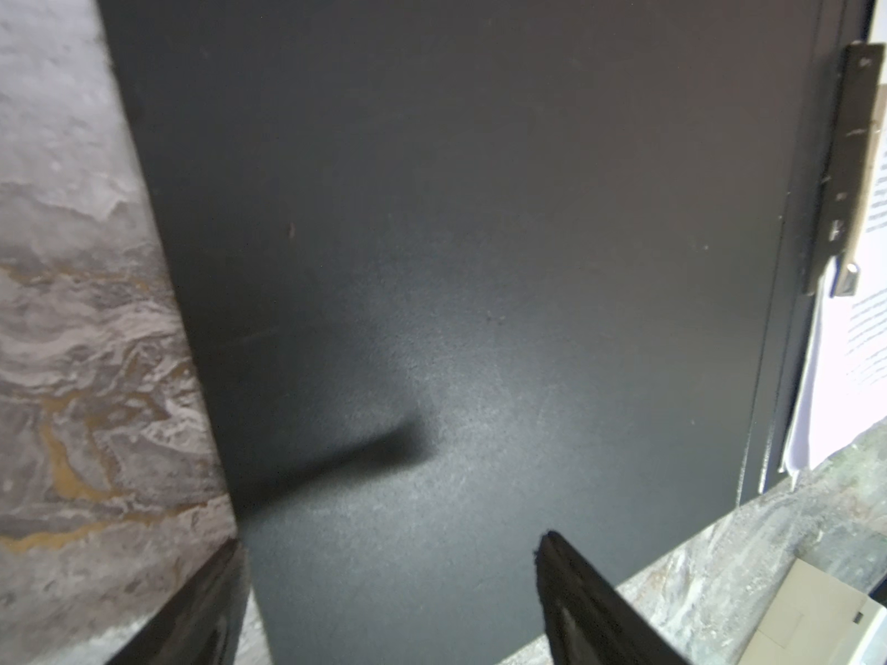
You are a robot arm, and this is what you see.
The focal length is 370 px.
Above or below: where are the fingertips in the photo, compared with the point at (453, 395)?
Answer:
below
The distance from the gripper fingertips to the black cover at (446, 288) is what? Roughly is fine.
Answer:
0.07m
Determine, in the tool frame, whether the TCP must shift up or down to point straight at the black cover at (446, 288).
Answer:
up
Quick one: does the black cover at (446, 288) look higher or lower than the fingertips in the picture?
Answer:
higher
